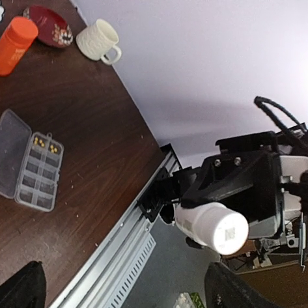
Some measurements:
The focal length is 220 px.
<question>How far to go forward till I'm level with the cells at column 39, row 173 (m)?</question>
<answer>0.235 metres ahead.</answer>
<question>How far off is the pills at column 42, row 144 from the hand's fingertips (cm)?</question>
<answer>Roughly 31.5 centimetres.</answer>
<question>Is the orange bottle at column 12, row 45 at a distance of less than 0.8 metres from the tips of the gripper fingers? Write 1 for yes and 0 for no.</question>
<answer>1</answer>
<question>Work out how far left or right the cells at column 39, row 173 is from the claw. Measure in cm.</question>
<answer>14.0 centimetres to the left to line up with the cells at column 39, row 173.</answer>
